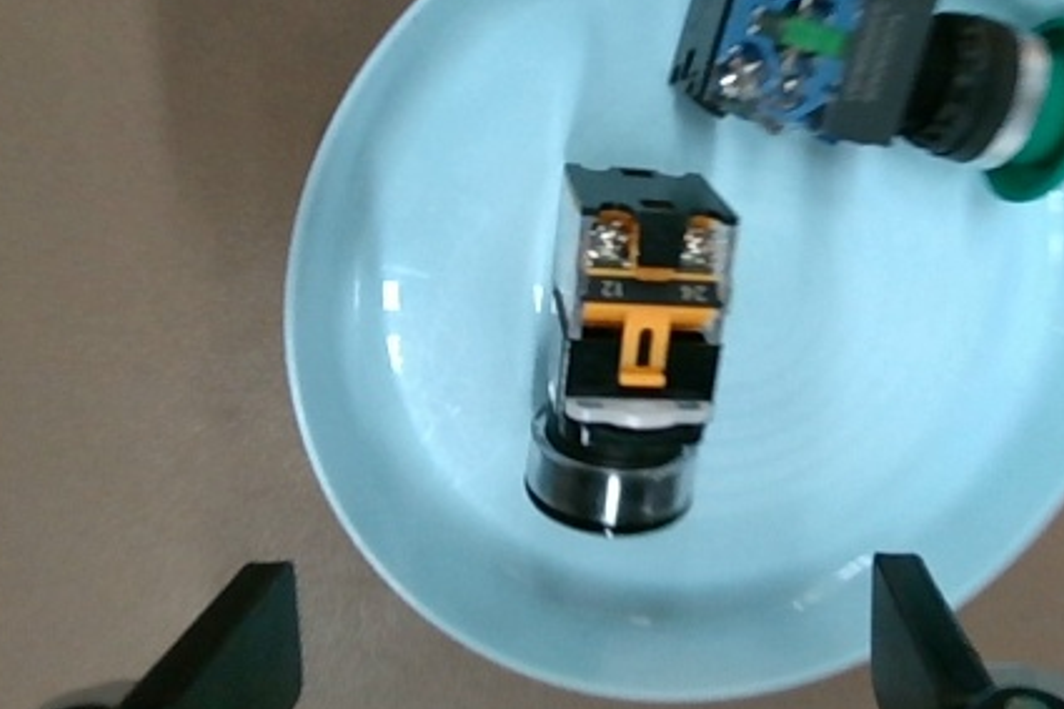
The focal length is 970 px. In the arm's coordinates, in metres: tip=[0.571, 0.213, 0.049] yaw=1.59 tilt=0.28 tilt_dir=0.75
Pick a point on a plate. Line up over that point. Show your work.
Plate: at (356, 351)
Spot straight below the gripper: (574, 502)
Error right in the picture ≈ -0.040 m
Error up in the picture ≈ 0.023 m
Picture right, in the arm's axes = (cos(yaw), sin(yaw)) = (cos(1.59), sin(1.59)) = (-0.019, 1.000)
Picture up, in the arm's axes = (-sin(yaw), cos(yaw)) = (-1.000, -0.019)
Move = error right * picture right + error up * picture up = -0.040 * (-0.019, 1.000) + 0.023 * (-1.000, -0.019) = (-0.022, -0.040) m
New position = tip + move = (0.571, 0.213) + (-0.022, -0.040) = (0.549, 0.173) m
Distance to move = sqrt((-0.022)^2 + (-0.040)^2) = 0.046 m
Lined up before moving (within 0.02 m)? 0.046 >= 0.02, so no
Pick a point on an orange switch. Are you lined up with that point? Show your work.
Orange switch: at (639, 344)
Spot straight below the gripper: (574, 502)
Error right in the picture ≈ 0.014 m
Error up in the picture ≈ 0.034 m
Picture right, in the arm's axes = (cos(yaw), sin(yaw)) = (cos(1.59), sin(1.59)) = (-0.019, 1.000)
Picture up, in the arm's axes = (-sin(yaw), cos(yaw)) = (-1.000, -0.019)
Move = error right * picture right + error up * picture up = 0.014 * (-0.019, 1.000) + 0.034 * (-1.000, -0.019) = (-0.034, 0.013) m
New position = tip + move = (0.571, 0.213) + (-0.034, 0.013) = (0.537, 0.226) m
Distance to move = sqrt((-0.034)^2 + 0.013^2) = 0.036 m
Lined up (within 0.02 m)? 0.036 >= 0.02, so no
